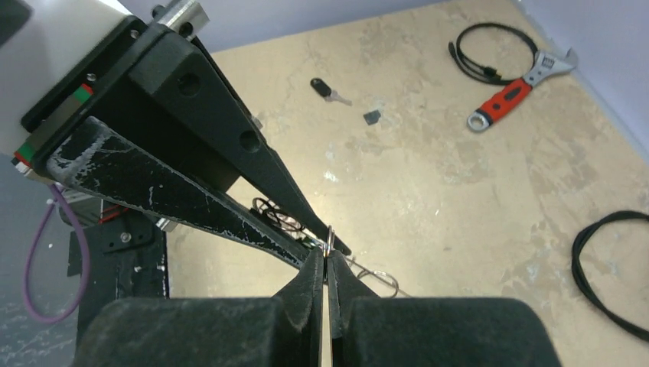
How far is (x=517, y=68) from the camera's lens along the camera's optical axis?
1.908 ft

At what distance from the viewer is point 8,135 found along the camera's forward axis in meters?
0.10

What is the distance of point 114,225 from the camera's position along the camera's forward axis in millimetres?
466

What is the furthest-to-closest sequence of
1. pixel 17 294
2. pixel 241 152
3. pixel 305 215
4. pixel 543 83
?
pixel 543 83, pixel 17 294, pixel 305 215, pixel 241 152

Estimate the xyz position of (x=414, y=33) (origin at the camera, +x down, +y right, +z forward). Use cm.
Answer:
(-29.6, 16.0, 63.1)

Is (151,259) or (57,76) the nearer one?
(57,76)

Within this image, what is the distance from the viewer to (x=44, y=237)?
1.536ft

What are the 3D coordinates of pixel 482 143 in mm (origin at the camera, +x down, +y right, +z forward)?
(-69, 236, 515)

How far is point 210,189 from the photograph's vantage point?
133 mm

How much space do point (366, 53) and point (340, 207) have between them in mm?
311

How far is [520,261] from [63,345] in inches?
23.03

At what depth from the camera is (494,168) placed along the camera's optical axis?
0.49 metres

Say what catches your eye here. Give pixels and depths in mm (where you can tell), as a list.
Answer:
- black coiled cable (478, 53)
- dark tag (327, 89): 570 mm
- red-handled wrench (511, 93): 535 mm
- thin silver keyring (330, 237)

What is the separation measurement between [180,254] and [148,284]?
53 mm

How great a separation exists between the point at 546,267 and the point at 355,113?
0.35m

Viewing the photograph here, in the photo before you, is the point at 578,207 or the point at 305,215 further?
the point at 578,207

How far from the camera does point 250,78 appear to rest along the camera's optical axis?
59.8 cm

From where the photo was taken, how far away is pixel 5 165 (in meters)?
0.53
